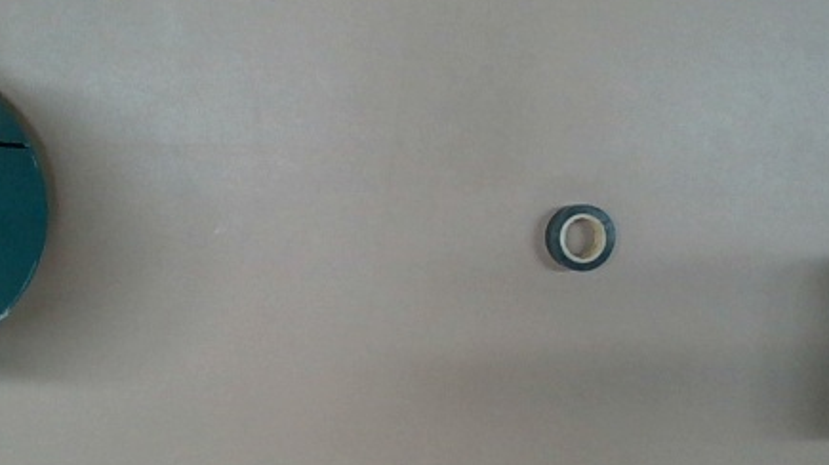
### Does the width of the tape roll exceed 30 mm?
Yes

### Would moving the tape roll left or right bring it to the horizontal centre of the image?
Left

